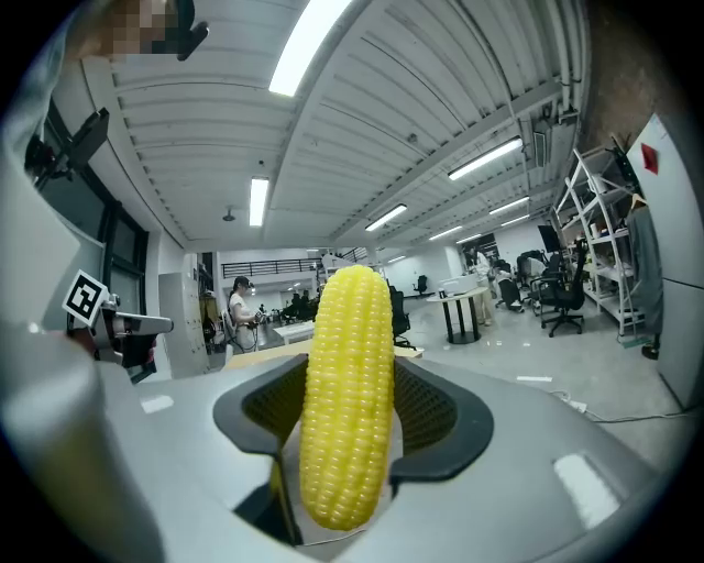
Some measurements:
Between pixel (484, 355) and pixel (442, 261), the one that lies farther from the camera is pixel (442, 261).
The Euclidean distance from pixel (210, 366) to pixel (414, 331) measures 4.29 metres.
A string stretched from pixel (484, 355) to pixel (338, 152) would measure 3.17 metres.
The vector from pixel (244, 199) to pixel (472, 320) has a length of 3.98 metres.
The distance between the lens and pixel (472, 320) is 2.14 metres.
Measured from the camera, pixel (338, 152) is 1.82 metres away.
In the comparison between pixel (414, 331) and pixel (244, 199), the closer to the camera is pixel (244, 199).
